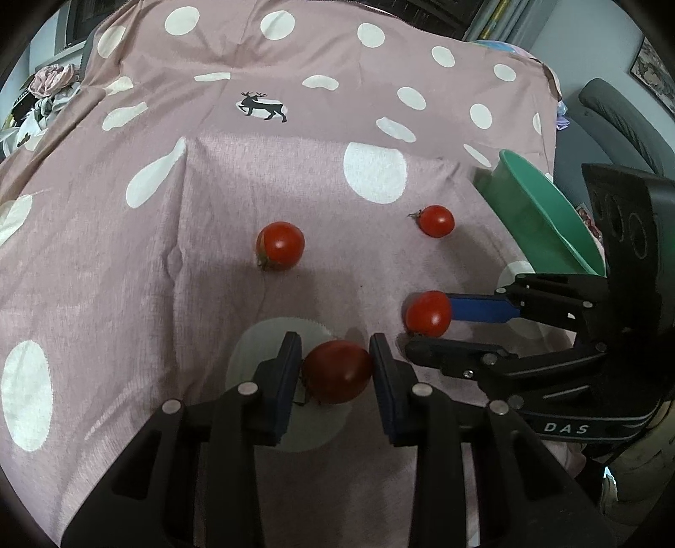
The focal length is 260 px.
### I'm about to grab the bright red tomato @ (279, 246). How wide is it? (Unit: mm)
approximately 28 mm

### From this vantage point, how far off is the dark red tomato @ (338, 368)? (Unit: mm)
approximately 103 mm

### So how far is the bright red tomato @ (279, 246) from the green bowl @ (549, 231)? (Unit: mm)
approximately 224 mm

